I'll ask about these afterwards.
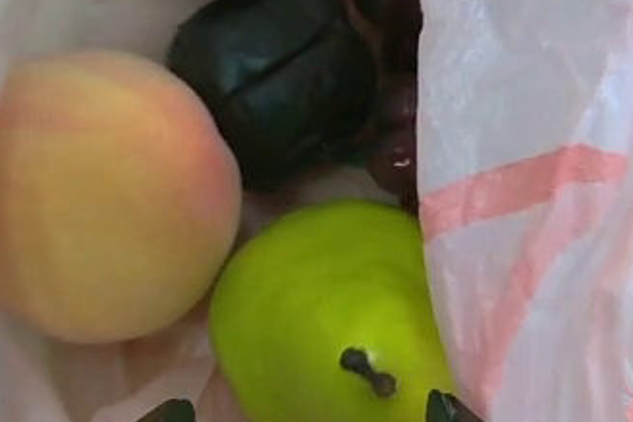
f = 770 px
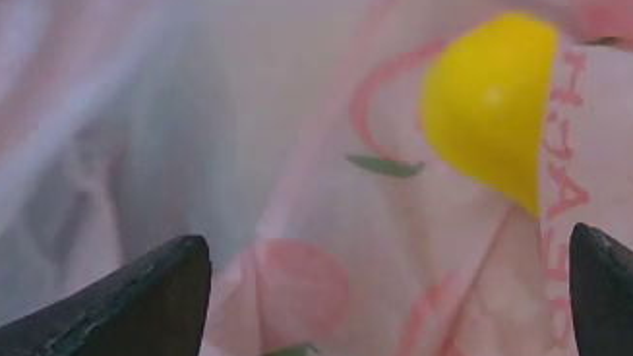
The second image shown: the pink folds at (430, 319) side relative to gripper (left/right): Right
